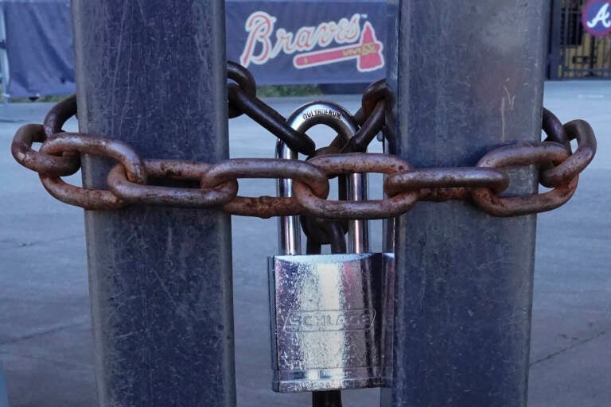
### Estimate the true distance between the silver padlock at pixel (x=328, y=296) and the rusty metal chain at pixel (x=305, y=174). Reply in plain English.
approx 9.6 cm

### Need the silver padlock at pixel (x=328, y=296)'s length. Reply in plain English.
around 12.8 cm

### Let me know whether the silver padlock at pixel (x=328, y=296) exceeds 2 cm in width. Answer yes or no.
yes

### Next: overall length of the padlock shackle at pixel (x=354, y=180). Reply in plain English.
Somewhere around 7.4 cm.

